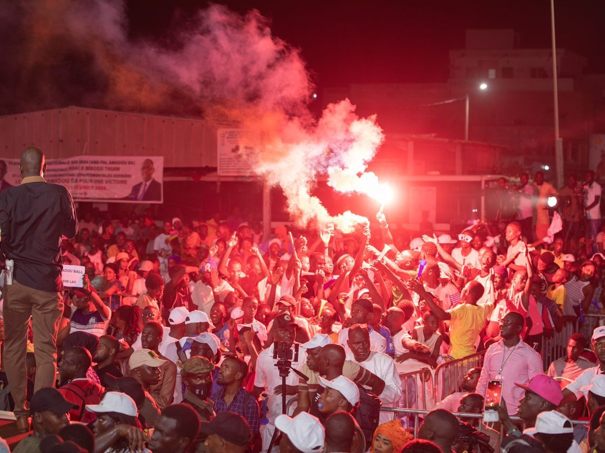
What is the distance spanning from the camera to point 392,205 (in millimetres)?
18834

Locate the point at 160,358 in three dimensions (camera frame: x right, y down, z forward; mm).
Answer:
(-1440, 1341, 7439)

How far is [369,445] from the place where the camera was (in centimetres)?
613

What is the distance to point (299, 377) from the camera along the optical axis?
7.26 meters

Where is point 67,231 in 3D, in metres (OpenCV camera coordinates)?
(-1.94, 0.04, 6.08)

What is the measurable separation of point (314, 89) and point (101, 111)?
699cm

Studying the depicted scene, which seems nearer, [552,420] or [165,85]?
[552,420]

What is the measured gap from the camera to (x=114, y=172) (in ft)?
57.3

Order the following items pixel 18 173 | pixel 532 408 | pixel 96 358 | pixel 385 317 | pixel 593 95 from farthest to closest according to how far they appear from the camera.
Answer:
pixel 593 95, pixel 18 173, pixel 385 317, pixel 96 358, pixel 532 408

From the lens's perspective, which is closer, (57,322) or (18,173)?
(57,322)

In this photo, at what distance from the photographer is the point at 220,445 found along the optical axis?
5266 millimetres

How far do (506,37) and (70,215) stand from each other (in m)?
57.2

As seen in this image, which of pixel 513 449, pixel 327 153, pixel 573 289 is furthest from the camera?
pixel 327 153

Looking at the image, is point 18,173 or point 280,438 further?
point 18,173

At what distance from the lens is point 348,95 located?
47202 millimetres

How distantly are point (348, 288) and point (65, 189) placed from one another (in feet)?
19.7

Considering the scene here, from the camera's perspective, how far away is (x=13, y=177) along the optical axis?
1864cm

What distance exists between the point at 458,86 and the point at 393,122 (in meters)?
12.9

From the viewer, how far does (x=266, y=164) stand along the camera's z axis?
16346 millimetres

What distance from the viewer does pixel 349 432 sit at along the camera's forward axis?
16.9 ft

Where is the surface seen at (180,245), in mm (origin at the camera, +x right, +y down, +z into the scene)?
(-2588, 401, 15646)

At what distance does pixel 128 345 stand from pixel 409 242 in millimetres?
8429

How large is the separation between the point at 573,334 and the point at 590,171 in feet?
29.7
